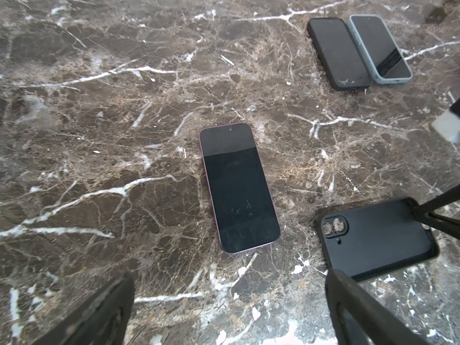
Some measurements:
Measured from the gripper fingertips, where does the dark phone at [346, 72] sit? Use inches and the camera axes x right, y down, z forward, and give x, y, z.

[7.7, -8.1, 9.0]

